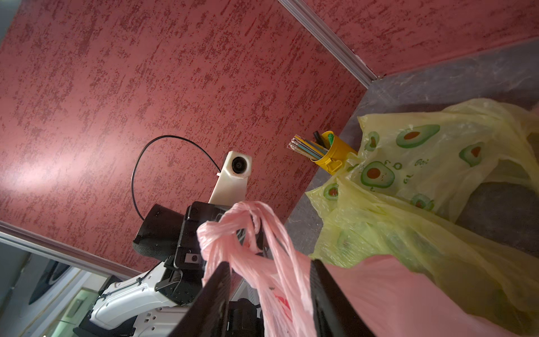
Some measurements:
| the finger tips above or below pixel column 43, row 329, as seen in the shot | above |
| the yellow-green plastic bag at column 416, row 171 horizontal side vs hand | right |
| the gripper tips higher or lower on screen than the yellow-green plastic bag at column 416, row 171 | lower |
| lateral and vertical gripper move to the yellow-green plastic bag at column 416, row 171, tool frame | right 28 cm; down 8 cm |
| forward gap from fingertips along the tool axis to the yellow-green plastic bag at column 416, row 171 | 26 cm |
